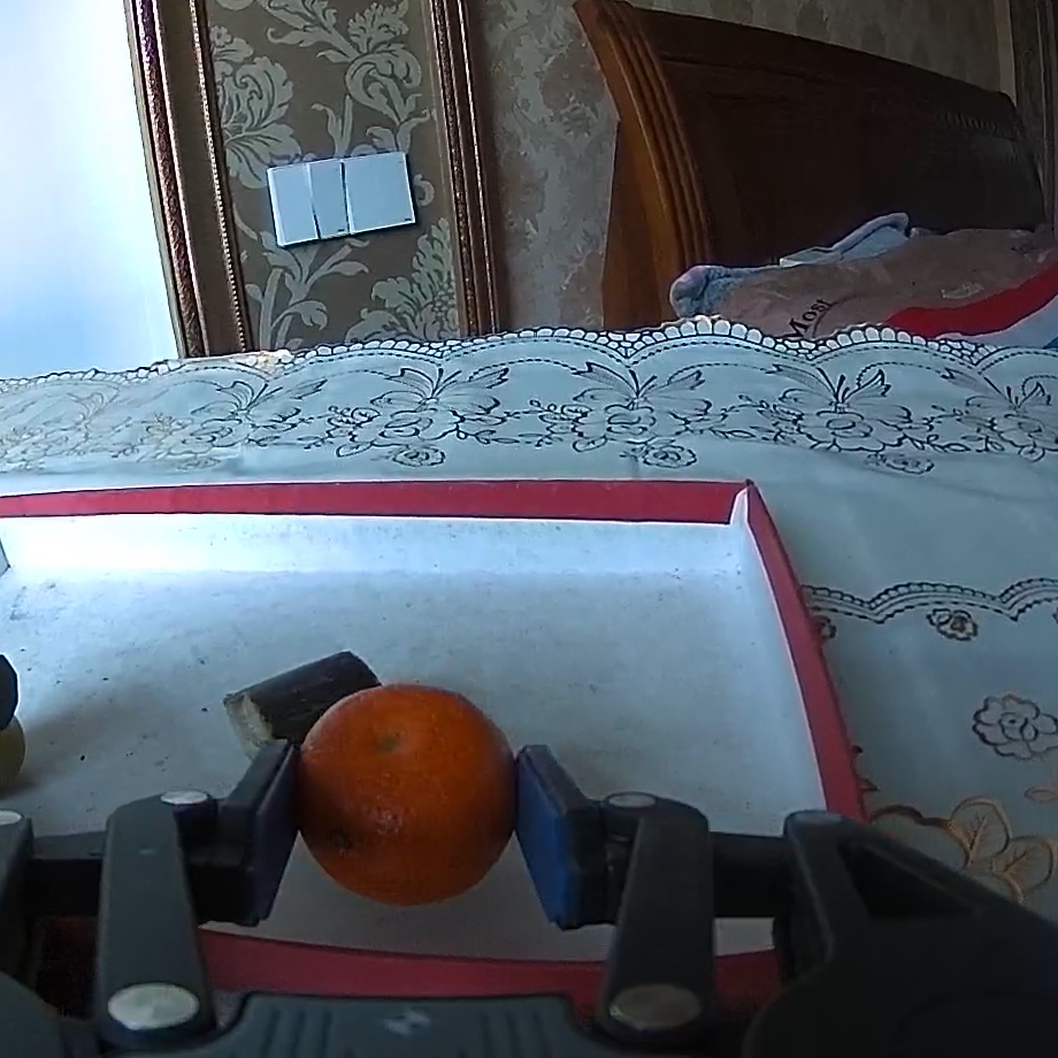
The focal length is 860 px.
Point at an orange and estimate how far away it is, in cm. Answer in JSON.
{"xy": [401, 771], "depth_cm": 12.9}
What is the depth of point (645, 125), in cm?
103.1
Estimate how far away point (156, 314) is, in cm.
87.9
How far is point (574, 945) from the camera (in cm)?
16.3
